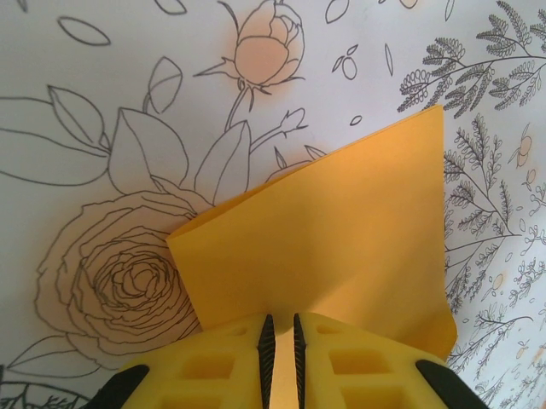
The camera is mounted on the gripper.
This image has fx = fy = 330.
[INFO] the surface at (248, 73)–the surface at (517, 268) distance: 7 inches
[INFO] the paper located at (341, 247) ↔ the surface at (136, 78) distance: 3 inches
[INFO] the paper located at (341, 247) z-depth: 4 inches
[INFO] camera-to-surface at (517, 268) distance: 7 inches
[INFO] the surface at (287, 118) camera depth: 3 inches
